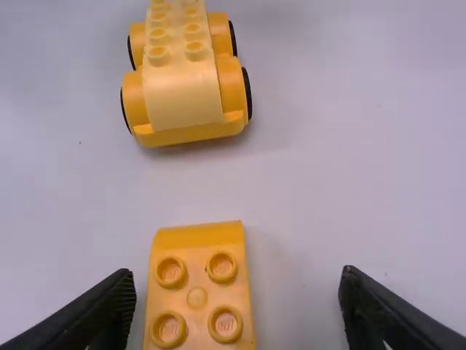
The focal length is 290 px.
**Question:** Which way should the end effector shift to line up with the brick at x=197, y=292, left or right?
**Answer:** Left

